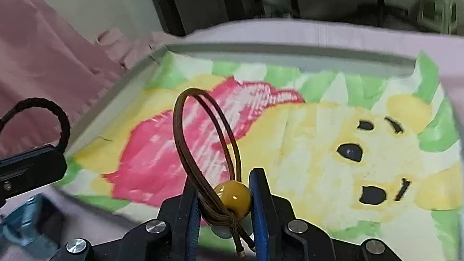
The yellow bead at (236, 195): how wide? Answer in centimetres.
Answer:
1.2 centimeters
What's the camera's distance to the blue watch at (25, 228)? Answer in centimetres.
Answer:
14.0 centimeters
